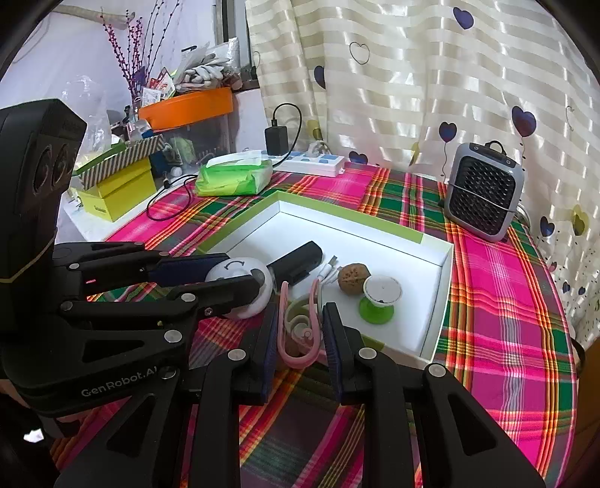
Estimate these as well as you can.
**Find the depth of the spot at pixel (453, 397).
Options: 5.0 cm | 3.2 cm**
5.0 cm

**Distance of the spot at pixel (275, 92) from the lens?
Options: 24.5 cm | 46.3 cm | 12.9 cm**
46.3 cm

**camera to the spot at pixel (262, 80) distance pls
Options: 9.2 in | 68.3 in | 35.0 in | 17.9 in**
17.9 in

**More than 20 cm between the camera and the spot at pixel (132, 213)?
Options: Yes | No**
Yes

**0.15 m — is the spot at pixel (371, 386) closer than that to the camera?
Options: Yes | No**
Yes

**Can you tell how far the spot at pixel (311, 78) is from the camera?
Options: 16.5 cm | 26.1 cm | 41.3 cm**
41.3 cm

